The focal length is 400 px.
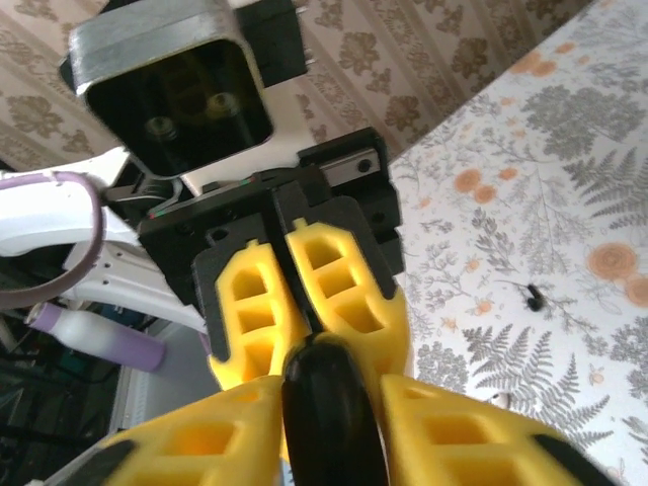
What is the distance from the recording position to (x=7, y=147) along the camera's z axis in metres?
0.606

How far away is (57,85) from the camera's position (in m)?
0.566

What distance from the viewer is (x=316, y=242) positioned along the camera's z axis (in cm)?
12.6

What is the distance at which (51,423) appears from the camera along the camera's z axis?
2.625 metres

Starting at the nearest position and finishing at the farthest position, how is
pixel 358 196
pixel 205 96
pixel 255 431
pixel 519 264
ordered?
pixel 255 431 < pixel 205 96 < pixel 358 196 < pixel 519 264

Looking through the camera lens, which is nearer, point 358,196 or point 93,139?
point 358,196

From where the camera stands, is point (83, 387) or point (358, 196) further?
point (83, 387)

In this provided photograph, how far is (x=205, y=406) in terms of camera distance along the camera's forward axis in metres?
0.075

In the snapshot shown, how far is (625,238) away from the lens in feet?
1.274

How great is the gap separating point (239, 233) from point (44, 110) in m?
0.630

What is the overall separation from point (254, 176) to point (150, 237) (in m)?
0.043

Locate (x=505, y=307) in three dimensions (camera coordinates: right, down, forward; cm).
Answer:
(19.5, 7.1, 43.0)

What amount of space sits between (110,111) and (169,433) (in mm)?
77

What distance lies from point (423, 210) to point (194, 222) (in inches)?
18.96

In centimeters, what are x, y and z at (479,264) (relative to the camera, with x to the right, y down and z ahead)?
(18.4, 2.7, 47.7)

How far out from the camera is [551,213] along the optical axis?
0.452m

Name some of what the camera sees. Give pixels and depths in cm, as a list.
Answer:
- purple bottle (101, 340): 75.5 cm

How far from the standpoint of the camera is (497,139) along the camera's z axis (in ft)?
1.836
